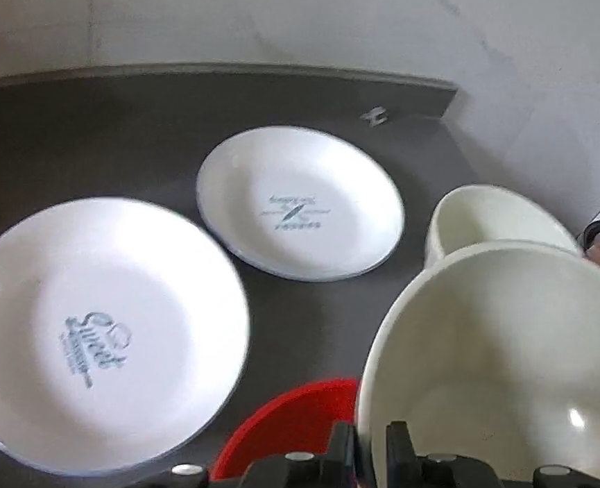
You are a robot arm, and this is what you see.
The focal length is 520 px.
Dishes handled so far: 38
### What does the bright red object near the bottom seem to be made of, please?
Probably plastic

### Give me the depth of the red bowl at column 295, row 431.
Roughly 27.1 cm

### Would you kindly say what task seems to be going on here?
Handling or sorting dishes

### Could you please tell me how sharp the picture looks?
The picture looks a little soft, with the fine printed text hard to read.

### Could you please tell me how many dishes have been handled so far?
So far, 38 dishes have been handled.

